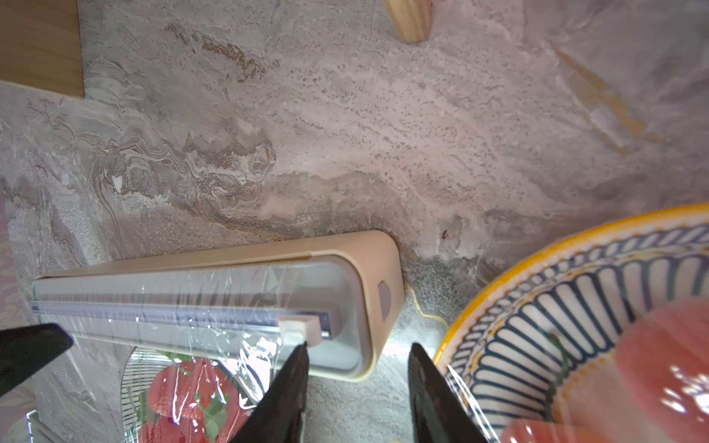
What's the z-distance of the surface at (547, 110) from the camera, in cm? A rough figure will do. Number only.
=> 12
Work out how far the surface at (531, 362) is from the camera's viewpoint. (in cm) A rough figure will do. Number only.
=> 12
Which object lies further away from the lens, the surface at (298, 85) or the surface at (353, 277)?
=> surface at (298, 85)
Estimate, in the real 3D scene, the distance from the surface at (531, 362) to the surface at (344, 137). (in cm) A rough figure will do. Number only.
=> 15
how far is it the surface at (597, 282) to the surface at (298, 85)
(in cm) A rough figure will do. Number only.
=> 19
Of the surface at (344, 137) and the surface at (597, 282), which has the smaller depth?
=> surface at (597, 282)
